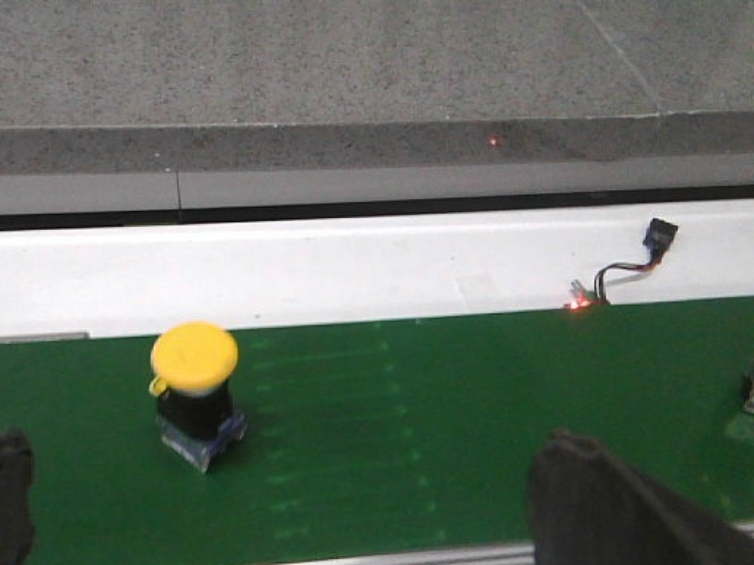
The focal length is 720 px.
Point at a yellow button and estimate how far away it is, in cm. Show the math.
Location: (195, 354)
Edges: (151, 357), (237, 357)
Apparent size = 237 - 151 = 86 px
Actual size ≈ 3.8 cm
Distance = focal length · actual size / apparent size = 720 · 3.8 / 86 = 31.8 cm
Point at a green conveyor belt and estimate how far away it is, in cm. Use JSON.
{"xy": [394, 438], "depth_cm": 37.7}
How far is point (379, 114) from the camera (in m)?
0.533
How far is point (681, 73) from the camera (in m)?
0.600
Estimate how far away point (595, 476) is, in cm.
8.9
